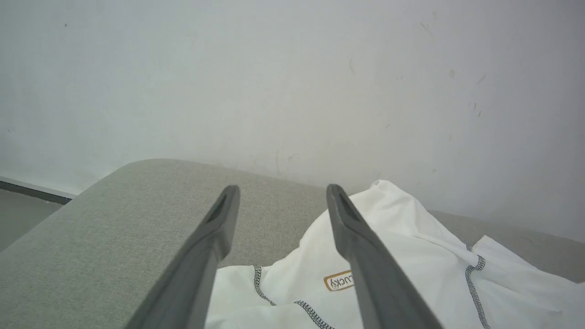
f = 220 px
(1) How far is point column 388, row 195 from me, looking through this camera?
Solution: It's about 33.4 centimeters away.
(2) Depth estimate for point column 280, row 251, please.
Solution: Maybe 28.7 centimeters.
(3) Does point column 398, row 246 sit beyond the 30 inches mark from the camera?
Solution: No.
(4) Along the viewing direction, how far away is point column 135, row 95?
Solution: 55.1 centimeters or so.
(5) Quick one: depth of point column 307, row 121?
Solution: Depth: 53.3 centimeters.
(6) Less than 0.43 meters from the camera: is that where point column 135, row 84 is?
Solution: No.
